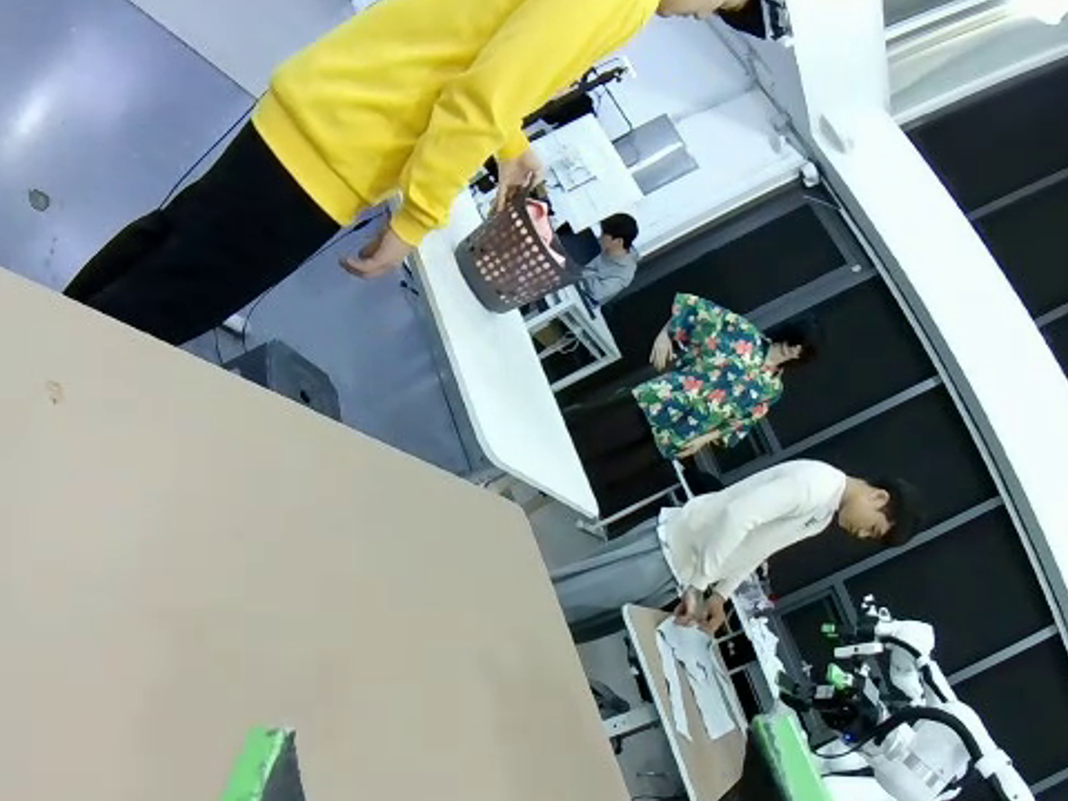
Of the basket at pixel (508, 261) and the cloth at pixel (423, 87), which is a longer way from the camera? The basket
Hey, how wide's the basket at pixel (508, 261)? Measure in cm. 18.4 cm
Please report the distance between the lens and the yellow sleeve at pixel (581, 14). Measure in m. 0.994 m
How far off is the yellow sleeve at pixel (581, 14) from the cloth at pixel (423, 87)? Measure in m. 0.261 m
